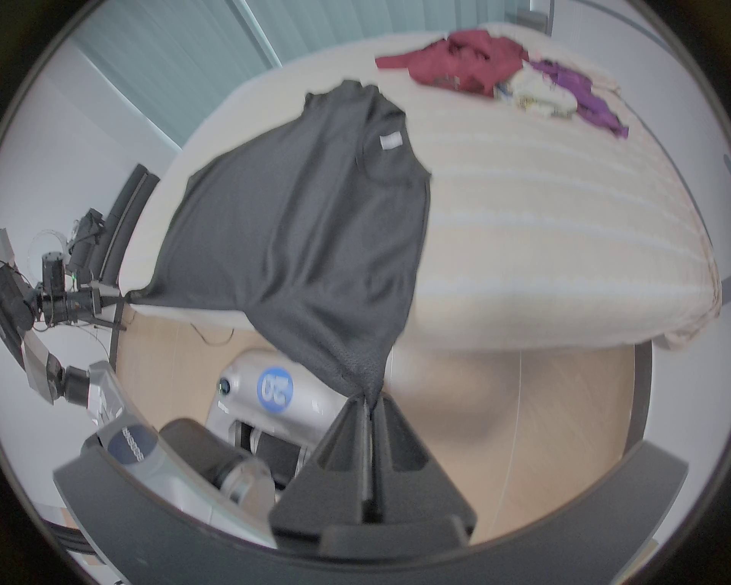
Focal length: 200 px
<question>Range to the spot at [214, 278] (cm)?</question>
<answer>26.0 centimetres</answer>
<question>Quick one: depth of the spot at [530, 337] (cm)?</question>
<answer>20.2 centimetres</answer>
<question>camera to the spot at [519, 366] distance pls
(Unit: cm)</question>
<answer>48.7 centimetres</answer>
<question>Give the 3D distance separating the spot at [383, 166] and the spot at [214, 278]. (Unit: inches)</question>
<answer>11.8 inches</answer>
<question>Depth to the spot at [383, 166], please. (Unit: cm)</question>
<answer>24.1 centimetres</answer>
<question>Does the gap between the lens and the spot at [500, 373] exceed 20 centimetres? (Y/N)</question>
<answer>Y</answer>
